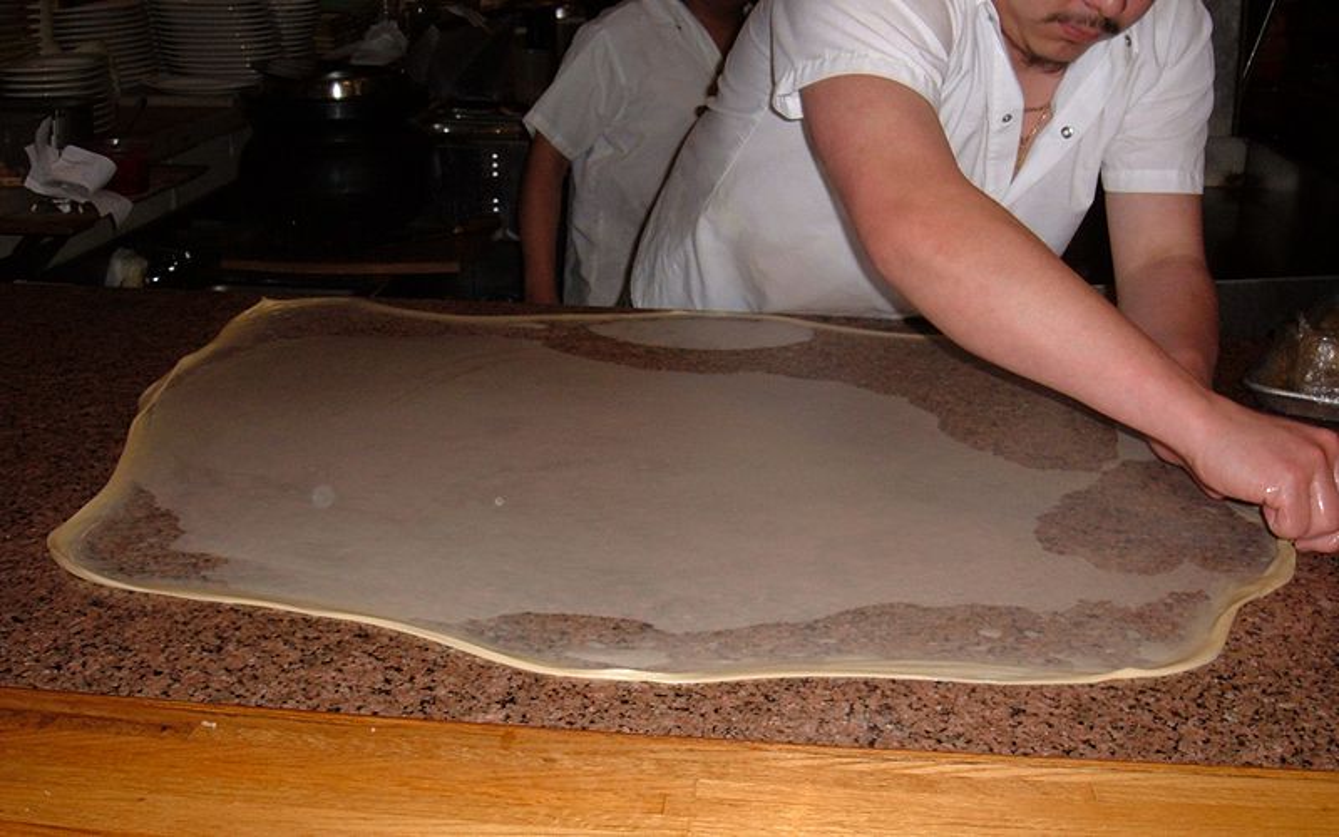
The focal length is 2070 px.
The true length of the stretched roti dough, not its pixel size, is 1.12 m.
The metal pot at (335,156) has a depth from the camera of 3.23 m.
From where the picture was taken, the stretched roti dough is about 2.00 m away.
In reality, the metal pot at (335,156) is 0.30 m wide.
